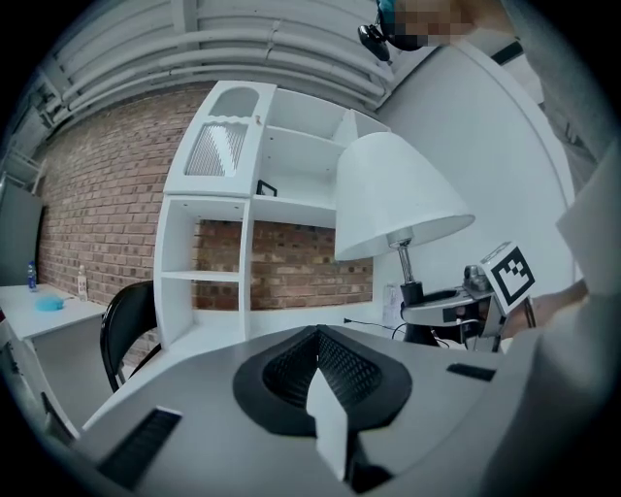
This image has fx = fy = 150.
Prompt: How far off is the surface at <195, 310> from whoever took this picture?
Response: It's roughly 51.4 centimetres from the lens.

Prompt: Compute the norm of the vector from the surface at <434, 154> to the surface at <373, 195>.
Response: Close to 106.8 centimetres.

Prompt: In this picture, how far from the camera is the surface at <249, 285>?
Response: 61.0 centimetres, roughly.

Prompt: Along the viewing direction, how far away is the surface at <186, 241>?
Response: Around 47.5 centimetres.

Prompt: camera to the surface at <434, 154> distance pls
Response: 69.4 centimetres.

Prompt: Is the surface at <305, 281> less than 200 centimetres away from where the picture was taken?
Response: yes

